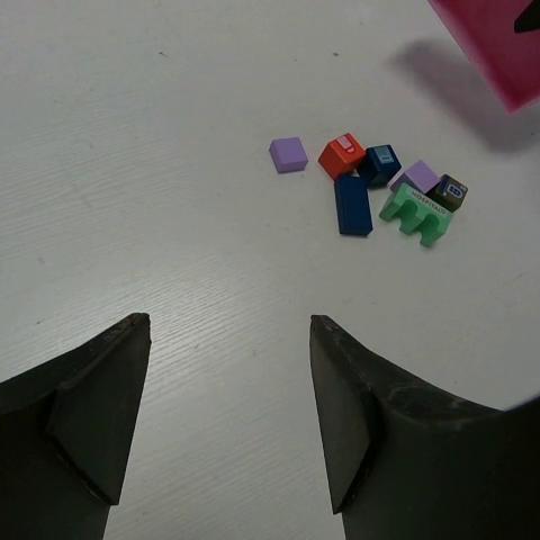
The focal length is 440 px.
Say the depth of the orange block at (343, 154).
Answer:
0.431 m.
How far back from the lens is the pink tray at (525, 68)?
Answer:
0.454 m.
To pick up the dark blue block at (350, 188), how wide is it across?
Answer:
0.032 m.
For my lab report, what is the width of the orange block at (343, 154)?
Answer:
0.041 m.
